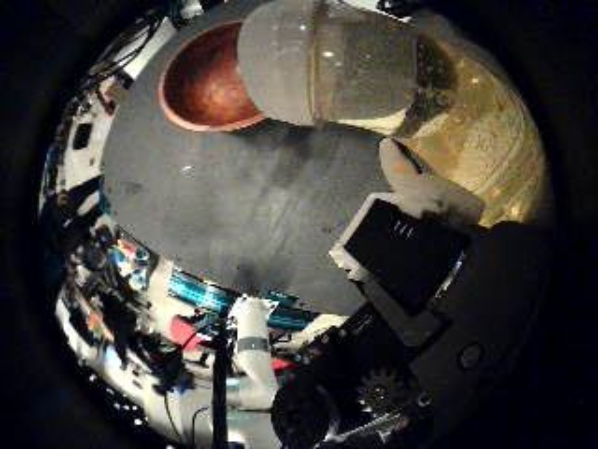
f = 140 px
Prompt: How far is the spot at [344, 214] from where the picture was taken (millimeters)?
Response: 292 millimeters

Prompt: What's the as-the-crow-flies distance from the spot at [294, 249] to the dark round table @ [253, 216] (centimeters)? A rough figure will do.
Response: 11 centimeters

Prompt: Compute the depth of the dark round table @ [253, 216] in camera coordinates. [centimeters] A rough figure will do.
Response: 26 centimeters

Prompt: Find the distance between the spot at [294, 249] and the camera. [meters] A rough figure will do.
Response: 0.30 meters

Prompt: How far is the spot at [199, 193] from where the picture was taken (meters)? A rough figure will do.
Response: 0.23 meters

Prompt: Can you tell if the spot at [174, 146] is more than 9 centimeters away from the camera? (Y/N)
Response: Y

